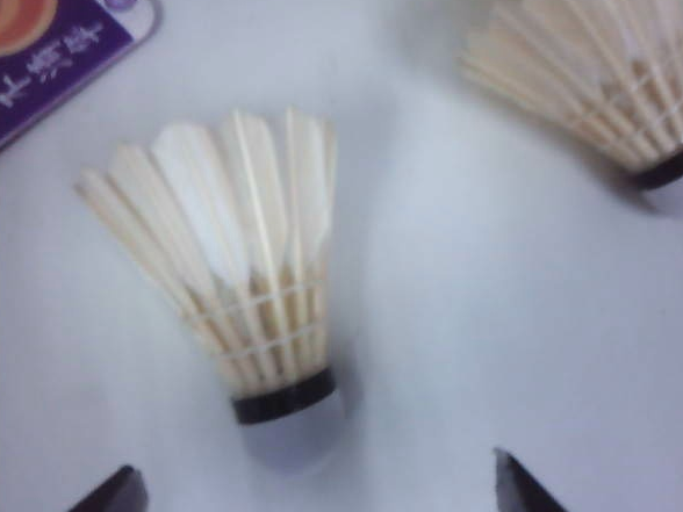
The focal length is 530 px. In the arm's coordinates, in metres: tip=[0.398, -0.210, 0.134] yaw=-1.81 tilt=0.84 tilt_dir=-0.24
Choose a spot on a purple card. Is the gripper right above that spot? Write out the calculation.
Purple card: at (57, 52)
Where the gripper would land: (330, 465)
Offset right in the picture ≈ -0.093 m
Offset up in the picture ≈ 0.123 m
Picture right, in the arm's axes = (cos(yaw), sin(yaw)) = (cos(-1.81), sin(-1.81)) = (-0.237, -0.972)
Picture up, in the arm's axes = (-sin(yaw), cos(yaw)) = (0.972, -0.237)
Move = offset right × picture right + offset up × picture up = -0.093 × (-0.237, -0.972) + 0.123 × (0.972, -0.237) = (0.142, 0.061) m
Target = tip + move = (0.398, -0.210) + (0.142, 0.061) = (0.540, -0.149) m
Distance to move = √(0.142² + 0.061²) = 0.155 m
Lined up (within 0.02 m)? 0.155 ≥ 0.02, so no
